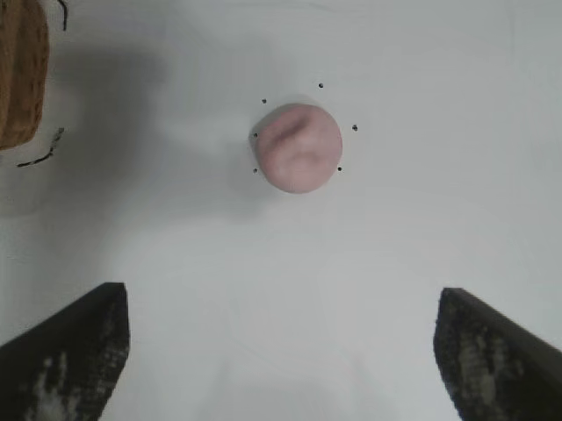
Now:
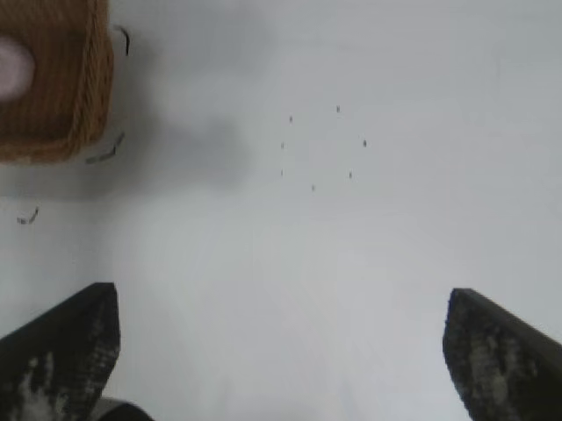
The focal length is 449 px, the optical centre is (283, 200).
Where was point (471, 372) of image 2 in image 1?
on the gripper
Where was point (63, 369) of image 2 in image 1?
on the gripper
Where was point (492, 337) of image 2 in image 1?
on the gripper
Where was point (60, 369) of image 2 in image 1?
on the gripper
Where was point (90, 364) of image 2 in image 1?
on the gripper
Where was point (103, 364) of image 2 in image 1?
on the gripper
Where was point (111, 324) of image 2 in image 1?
on the gripper
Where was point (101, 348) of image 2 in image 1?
on the gripper
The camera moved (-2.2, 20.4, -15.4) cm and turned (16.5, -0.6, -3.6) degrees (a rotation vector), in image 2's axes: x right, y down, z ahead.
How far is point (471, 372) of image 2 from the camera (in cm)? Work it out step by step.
In image 1: it moves with the camera, so can't triangulate
Estimated depth ~ 10.9 cm
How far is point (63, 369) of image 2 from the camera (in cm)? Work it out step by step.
In image 1: it moves with the camera, so can't triangulate
Estimated depth ~ 9.3 cm
